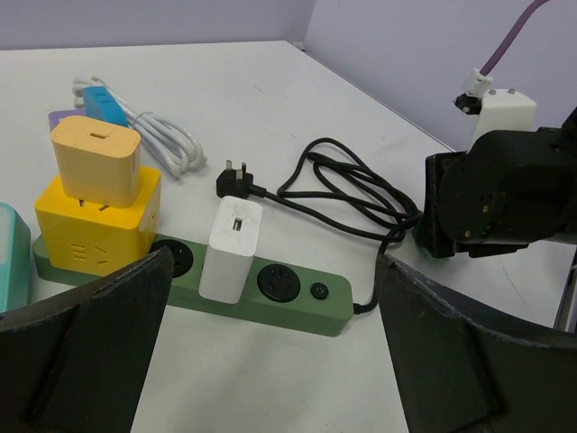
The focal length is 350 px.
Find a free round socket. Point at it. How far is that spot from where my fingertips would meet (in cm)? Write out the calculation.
Where the fingertips would meet: at (273, 260), depth ≈ 14.9 cm
Free round socket: at (278, 284), depth ≈ 28.7 cm
Ahead = object depth - fingertip depth = 28.7 - 14.9 = 13.8 cm
Right of the fingertips ≈ -0.1 cm
Down from the fingertips ≈ 3.6 cm
Straight-line distance = sqrt(ahead^2 + right^2 + down^2) = sqrt(13.8^2 + (-0.1)^2 + 3.6^2) = 14.3 cm
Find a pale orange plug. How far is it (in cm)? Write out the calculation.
Position in the image: (95, 162)
Edges: (86, 201), (104, 121)
Span in pixels = sqrt((104 - 86)^2 + (201 - 121)^2) = 82 px
Physical span ≈ 4.9 cm
Distance = focal length * physical span / span in pixels = 350 * 4.9 / 82 = 20.9 cm
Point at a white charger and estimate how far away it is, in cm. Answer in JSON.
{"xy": [230, 248], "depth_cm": 22.4}
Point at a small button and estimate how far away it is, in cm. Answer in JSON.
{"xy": [317, 290], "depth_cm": 29.5}
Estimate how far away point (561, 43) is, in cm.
56.0
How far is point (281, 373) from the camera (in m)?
0.268
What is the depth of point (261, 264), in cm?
29.8
